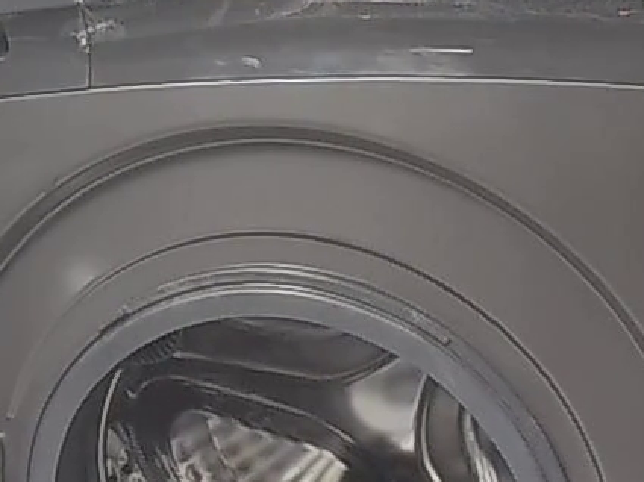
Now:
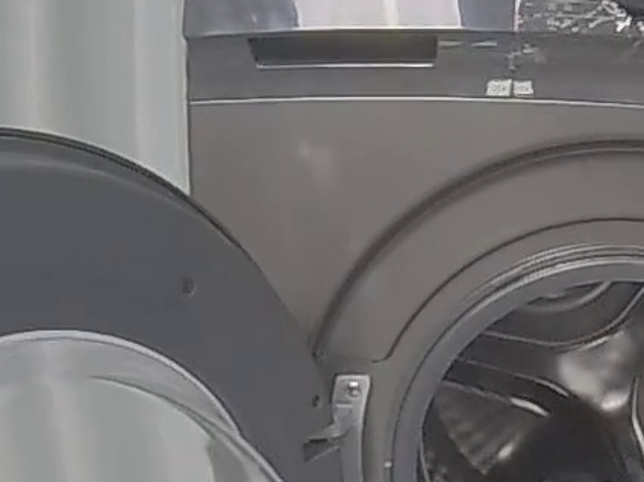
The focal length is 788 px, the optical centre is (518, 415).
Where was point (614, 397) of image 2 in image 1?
[410, 437]
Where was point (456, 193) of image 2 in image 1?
[57, 213]
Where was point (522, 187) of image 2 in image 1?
[126, 200]
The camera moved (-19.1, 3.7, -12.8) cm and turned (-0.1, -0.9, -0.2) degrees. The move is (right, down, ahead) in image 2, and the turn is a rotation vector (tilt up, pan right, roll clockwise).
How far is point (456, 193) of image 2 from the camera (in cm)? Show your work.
Same point in image 1: (57, 213)
Lens distortion: too large to triangulate
Depth ≈ 49.5 cm
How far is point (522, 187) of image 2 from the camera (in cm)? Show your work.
Same point in image 1: (126, 200)
Lens distortion: too large to triangulate
Depth ≈ 49.2 cm
